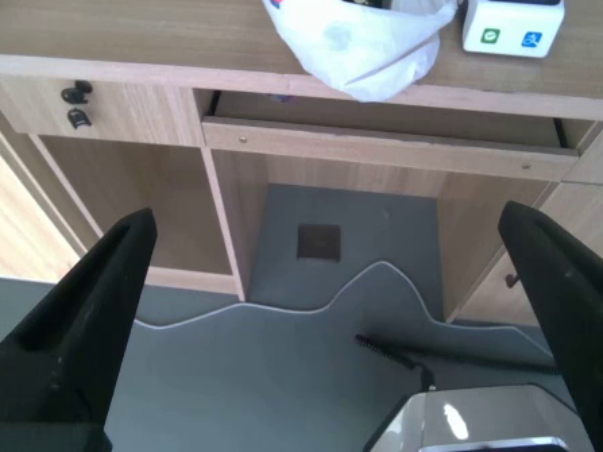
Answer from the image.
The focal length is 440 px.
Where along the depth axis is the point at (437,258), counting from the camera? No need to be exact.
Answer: Roughly 124cm.
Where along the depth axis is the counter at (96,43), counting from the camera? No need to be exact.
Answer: Roughly 55cm.
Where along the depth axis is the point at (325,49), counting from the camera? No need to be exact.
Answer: Roughly 46cm.
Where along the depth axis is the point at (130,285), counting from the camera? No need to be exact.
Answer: Roughly 11cm.
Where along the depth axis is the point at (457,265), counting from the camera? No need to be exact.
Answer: Roughly 107cm.
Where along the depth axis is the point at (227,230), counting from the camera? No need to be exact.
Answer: Roughly 88cm.
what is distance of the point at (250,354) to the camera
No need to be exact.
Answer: Depth: 108cm.
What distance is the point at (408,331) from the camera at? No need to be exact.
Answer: It's roughly 112cm from the lens.
